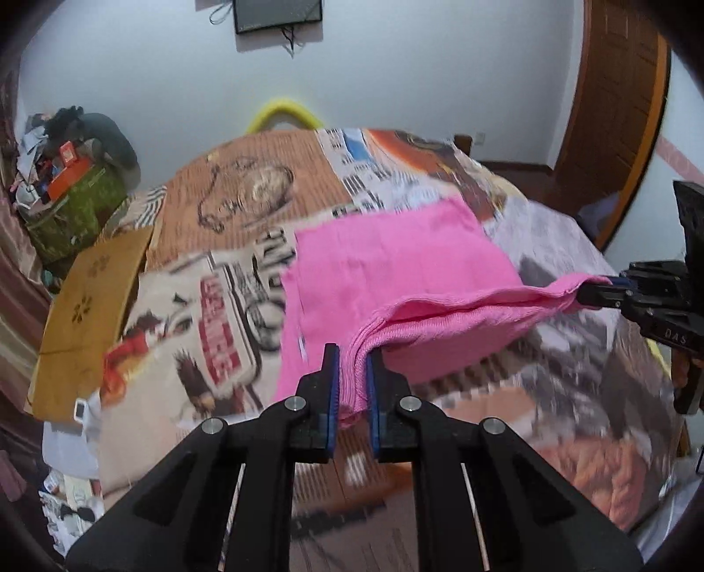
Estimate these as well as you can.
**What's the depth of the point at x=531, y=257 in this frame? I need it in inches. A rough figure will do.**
12 inches

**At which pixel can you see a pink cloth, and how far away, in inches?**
x=396, y=273, 11 inches

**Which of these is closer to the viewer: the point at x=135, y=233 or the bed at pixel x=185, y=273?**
the bed at pixel x=185, y=273

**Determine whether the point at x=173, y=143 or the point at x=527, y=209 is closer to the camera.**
the point at x=527, y=209

